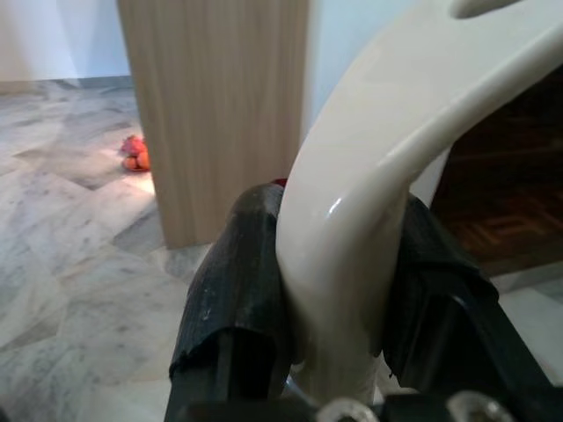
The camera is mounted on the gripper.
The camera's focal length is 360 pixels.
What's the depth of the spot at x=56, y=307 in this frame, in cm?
I'd say 102.2 cm.

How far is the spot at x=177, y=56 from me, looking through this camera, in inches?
Around 35.0 in.

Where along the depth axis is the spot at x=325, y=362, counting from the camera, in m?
The spot at x=325, y=362 sits about 0.068 m away.

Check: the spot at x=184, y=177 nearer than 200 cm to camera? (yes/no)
Yes.

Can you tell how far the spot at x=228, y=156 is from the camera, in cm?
I'd say 107.6 cm.

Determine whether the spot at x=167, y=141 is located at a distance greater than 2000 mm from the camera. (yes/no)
No.

